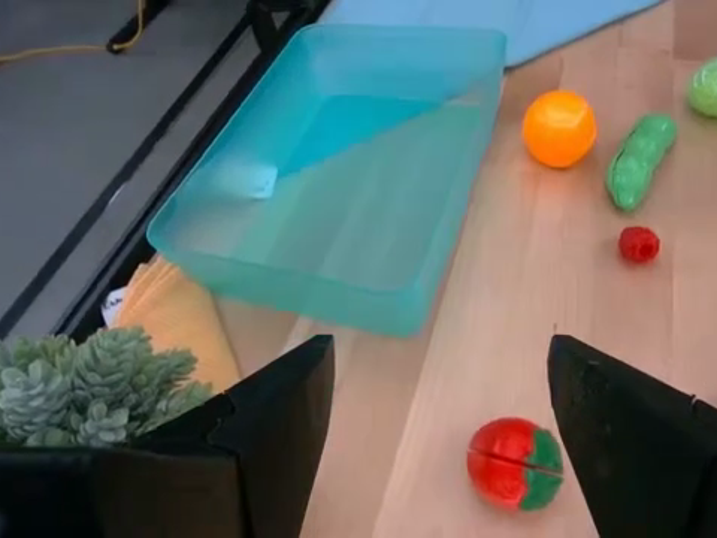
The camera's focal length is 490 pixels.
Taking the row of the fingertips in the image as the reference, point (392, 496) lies below it.
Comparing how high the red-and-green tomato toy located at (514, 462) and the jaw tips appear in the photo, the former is lower.
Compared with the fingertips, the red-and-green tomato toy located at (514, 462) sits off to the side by 4.3 cm to the right.
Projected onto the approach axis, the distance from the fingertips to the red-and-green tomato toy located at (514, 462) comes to 8.7 cm.
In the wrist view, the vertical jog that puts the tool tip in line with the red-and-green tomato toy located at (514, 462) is 10.6 cm down.
